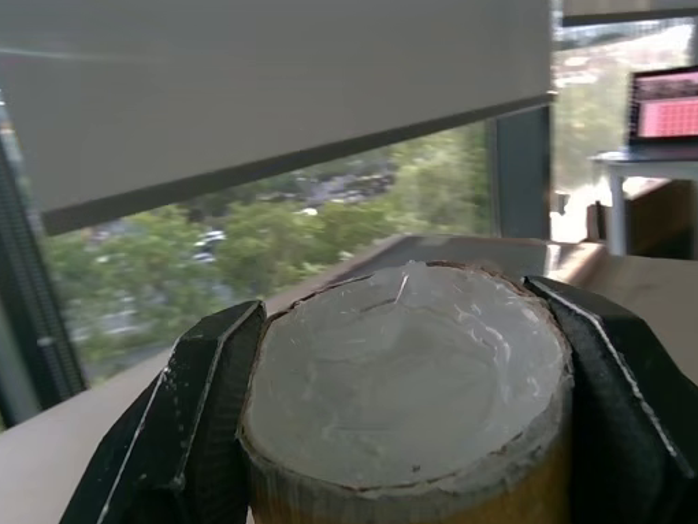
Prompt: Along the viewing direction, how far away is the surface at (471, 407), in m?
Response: That's 0.070 metres.

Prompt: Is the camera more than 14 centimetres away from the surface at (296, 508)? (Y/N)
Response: N.

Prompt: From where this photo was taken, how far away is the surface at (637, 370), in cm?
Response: It's roughly 6.5 centimetres from the lens.

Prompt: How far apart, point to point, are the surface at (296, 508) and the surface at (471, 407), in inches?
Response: I get 1.0 inches.

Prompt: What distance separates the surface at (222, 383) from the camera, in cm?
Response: The surface at (222, 383) sits about 7.6 centimetres away.

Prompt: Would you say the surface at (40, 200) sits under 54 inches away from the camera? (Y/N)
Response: Y.

